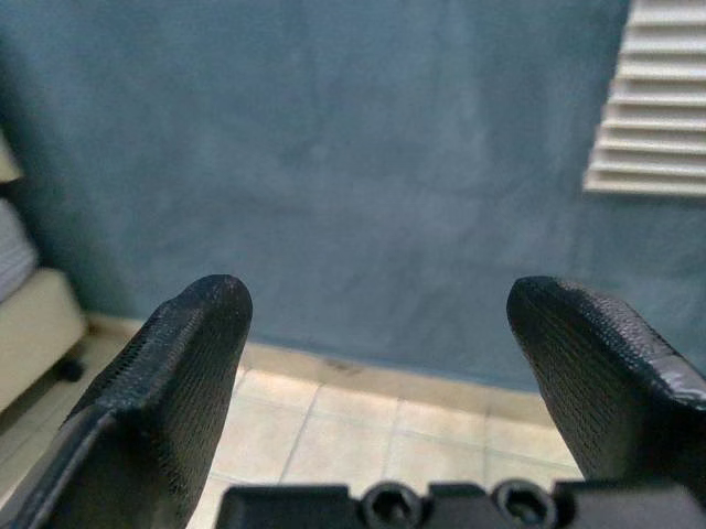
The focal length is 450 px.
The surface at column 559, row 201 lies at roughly sixty-five centimetres from the camera.
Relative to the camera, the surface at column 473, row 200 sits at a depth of sixty-nine centimetres.
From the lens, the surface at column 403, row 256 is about seventy-seven centimetres away.
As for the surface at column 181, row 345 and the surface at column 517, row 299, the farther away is the surface at column 517, row 299.
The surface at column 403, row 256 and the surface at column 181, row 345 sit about seventy-one centimetres from each other.
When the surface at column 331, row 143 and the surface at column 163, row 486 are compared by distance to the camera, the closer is the surface at column 163, row 486.
